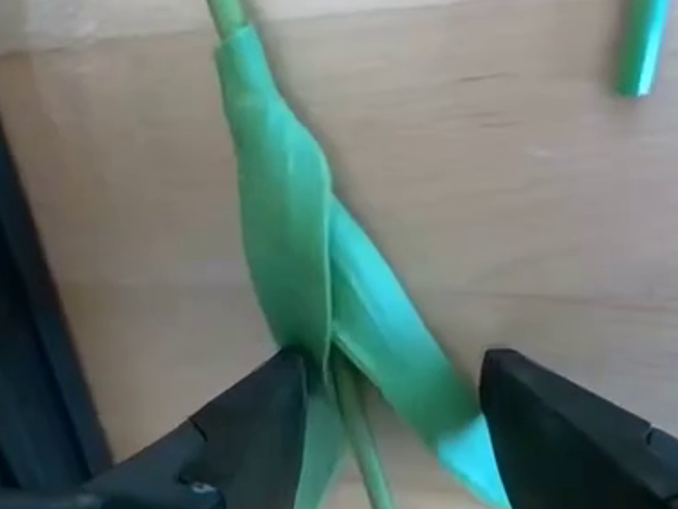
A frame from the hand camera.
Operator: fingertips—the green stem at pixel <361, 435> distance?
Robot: Close to 0.7 inches.
